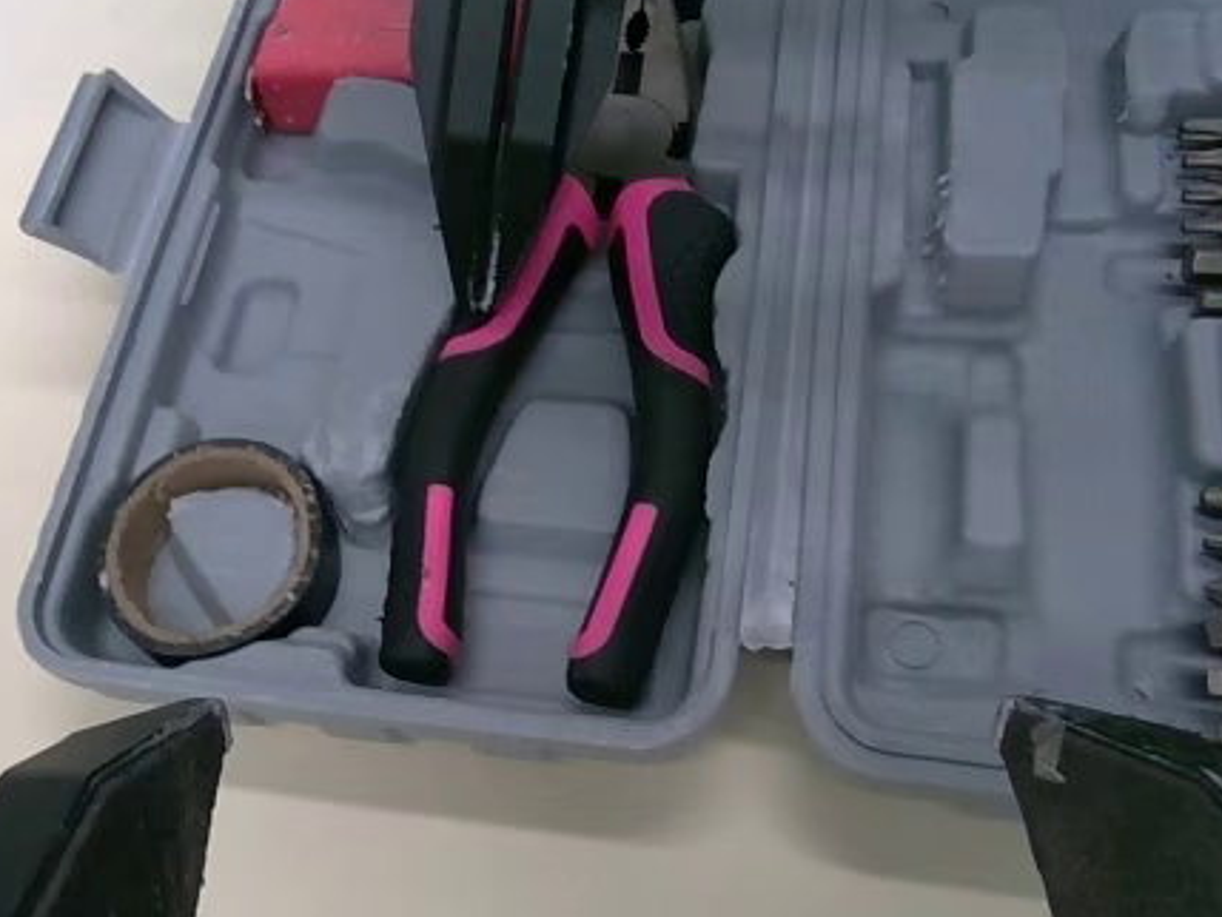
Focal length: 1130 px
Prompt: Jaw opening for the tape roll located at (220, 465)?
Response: My estimate is 4.1 cm.

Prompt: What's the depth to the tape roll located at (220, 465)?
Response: I'd say 20.1 cm.

